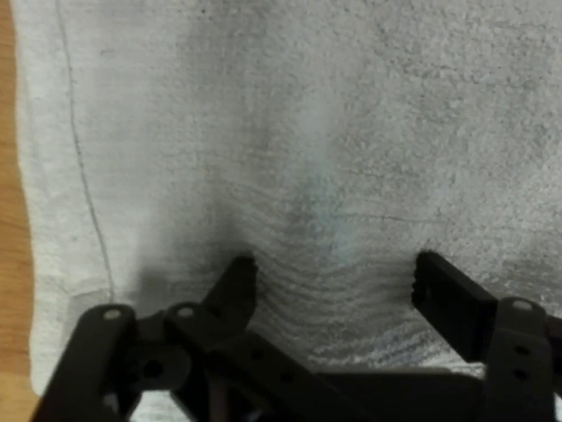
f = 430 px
Report the depth value at the fuzzy white towel located at <333, 146>. I need it in inches. Use a full sentence.
=> The photo places the fuzzy white towel located at <333, 146> at a depth of 5.7 inches.
What's the length of the vector from the fuzzy white towel located at <333, 146> to the spot at <306, 167> in inches? Use a full sentence.
=> The real-world distance between the fuzzy white towel located at <333, 146> and the spot at <306, 167> is approximately 0.4 inches.
What depth would a depth sensor at the camera report for the spot at <377, 34> in inches? Use a full sentence.
=> The spot at <377, 34> is at a depth of 5.6 inches.
If I'm looking through this camera, how far away is the spot at <306, 167> in inches? Use a full sentence.
=> The spot at <306, 167> has a depth from the camera of 5.7 inches.
I'd like the distance from the camera to the spot at <247, 22>. I need it in inches. Use a full sentence.
=> The z-distance from the camera to the spot at <247, 22> is 5.3 inches.
How far back from the lens is the spot at <45, 136> in inches? Use a full sentence.
=> Looking through the camera, the spot at <45, 136> is about 5.4 inches away.
Give me the depth of the spot at <359, 50>. I need it in inches. Use a full sentence.
=> The distance between the camera and the spot at <359, 50> comes out to 5.6 inches.
